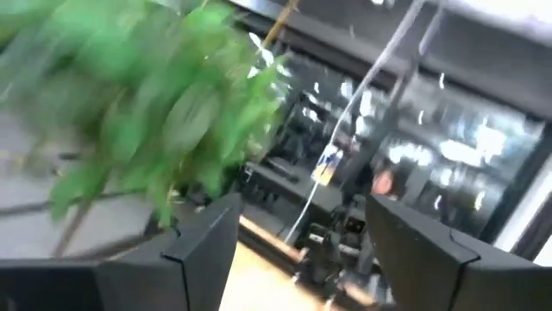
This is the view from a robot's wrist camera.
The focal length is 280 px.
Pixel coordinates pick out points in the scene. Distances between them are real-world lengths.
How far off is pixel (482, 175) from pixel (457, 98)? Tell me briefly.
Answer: Pixel (457, 98) and pixel (482, 175) sit about 2.6 feet from each other.
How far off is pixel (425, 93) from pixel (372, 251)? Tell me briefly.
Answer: Pixel (372, 251) and pixel (425, 93) sit about 8.8 feet from each other.
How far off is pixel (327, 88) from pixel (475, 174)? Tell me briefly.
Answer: Pixel (475, 174) and pixel (327, 88) sit about 5.6 feet from each other.
